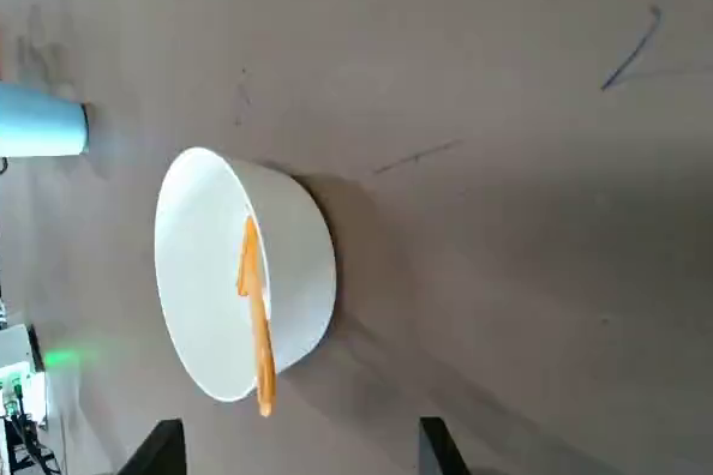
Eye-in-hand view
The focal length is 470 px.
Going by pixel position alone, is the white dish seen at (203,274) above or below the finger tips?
above

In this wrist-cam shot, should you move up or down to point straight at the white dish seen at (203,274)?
up

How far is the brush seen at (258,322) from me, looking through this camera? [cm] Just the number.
18.3

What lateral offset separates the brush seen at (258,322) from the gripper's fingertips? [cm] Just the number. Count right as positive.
-2.0

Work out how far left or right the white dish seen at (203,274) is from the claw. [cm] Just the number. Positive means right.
-6.4

